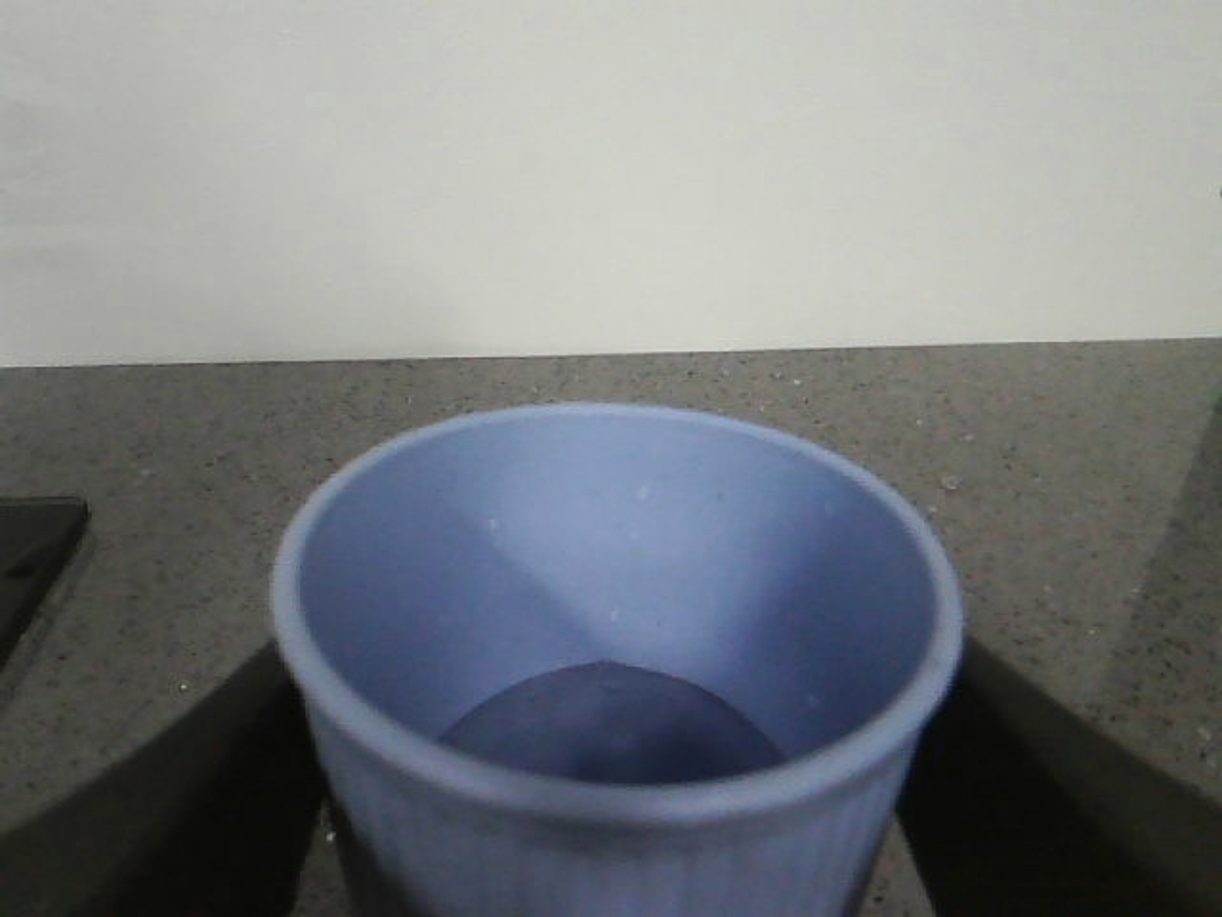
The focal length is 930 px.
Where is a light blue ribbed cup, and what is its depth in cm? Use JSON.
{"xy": [611, 574], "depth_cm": 12.9}
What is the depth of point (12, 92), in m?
0.320
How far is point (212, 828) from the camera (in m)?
0.082
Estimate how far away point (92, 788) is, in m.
0.079
